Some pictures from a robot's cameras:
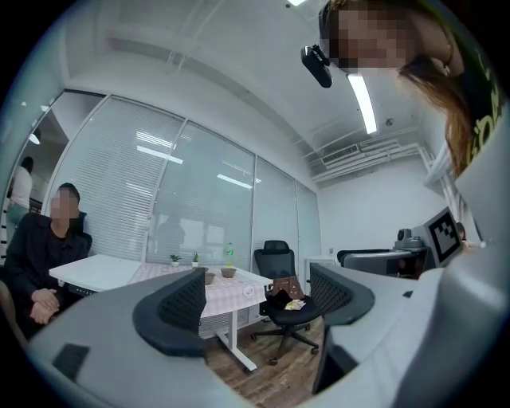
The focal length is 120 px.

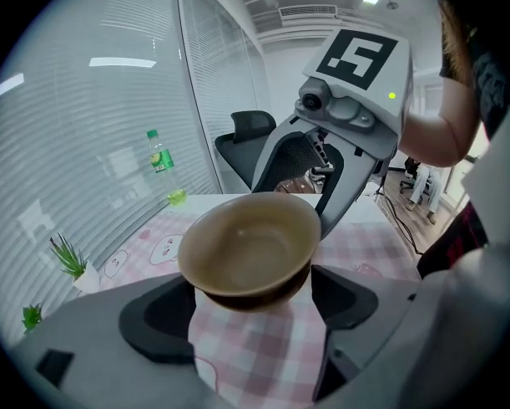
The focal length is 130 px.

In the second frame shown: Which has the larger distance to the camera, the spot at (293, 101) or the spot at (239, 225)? spot at (293, 101)
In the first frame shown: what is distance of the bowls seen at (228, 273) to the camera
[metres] 0.75
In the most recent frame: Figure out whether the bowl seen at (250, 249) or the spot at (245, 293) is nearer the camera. spot at (245, 293)
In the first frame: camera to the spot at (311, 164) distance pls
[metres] 3.42
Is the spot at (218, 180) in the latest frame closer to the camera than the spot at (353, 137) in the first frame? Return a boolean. True
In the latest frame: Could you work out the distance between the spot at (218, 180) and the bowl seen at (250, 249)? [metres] 0.63
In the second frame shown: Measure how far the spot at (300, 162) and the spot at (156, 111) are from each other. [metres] 0.53
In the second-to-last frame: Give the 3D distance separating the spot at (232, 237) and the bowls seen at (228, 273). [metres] 0.58
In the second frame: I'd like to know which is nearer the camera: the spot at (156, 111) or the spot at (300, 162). spot at (300, 162)
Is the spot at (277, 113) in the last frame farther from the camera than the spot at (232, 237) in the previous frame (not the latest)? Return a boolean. True
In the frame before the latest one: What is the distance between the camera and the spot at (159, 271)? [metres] 0.60
